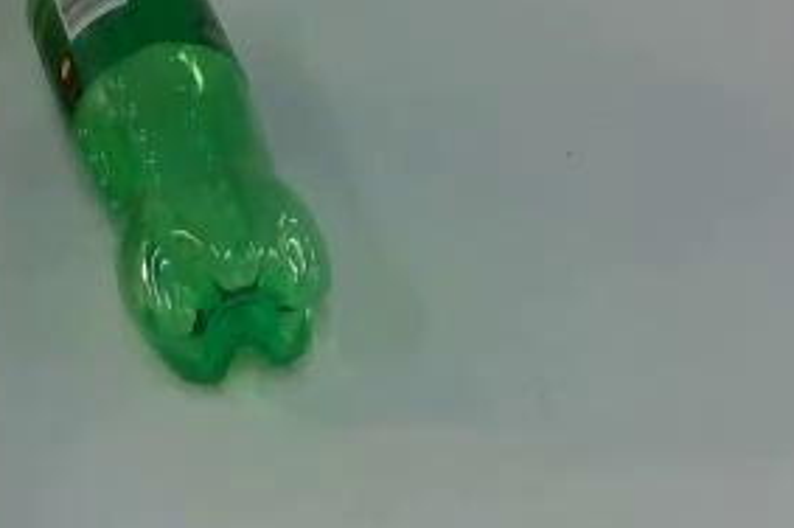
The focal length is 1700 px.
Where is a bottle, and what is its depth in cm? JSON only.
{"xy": [220, 245], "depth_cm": 48.7}
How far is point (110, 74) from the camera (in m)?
0.530
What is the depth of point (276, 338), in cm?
50.3
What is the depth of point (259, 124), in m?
0.596
